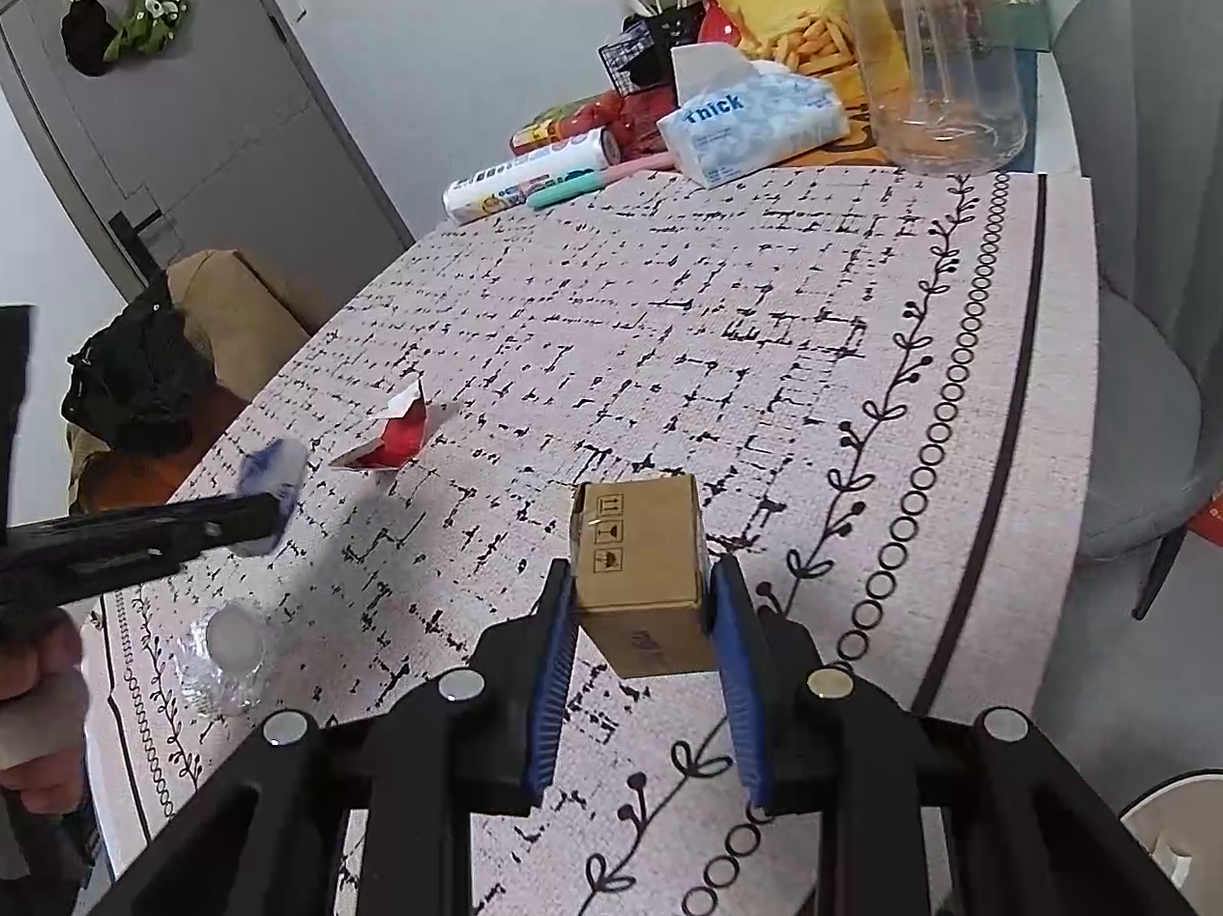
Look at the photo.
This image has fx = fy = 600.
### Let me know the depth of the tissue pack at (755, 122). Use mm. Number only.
417

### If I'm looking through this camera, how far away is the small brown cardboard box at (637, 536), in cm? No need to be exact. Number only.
12

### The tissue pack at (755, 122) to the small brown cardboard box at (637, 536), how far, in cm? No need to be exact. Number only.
41

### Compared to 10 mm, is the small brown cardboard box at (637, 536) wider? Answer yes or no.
yes

